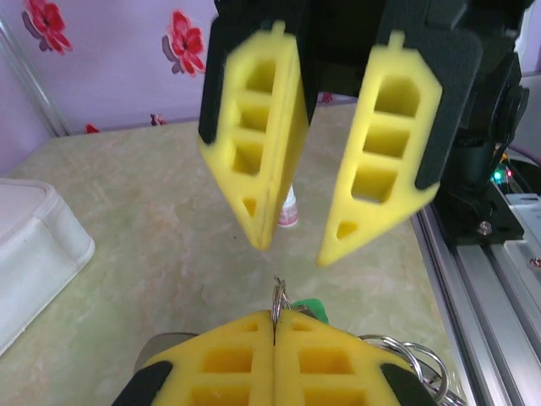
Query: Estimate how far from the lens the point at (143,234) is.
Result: 42.1 cm.
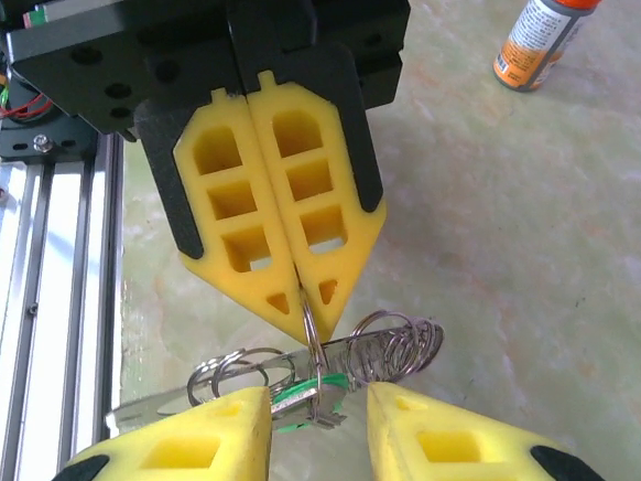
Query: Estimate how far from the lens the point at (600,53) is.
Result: 47.8 cm.
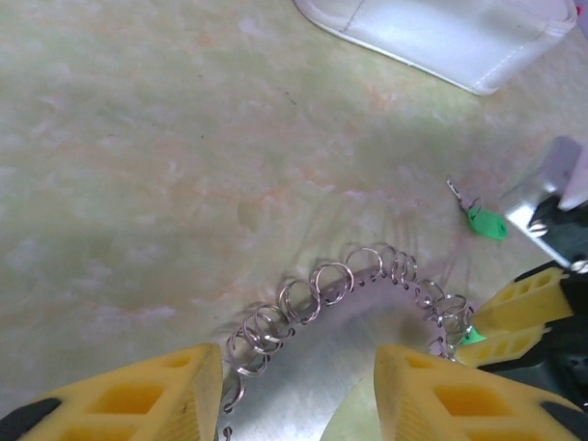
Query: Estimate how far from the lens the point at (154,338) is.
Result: 17.7 cm.
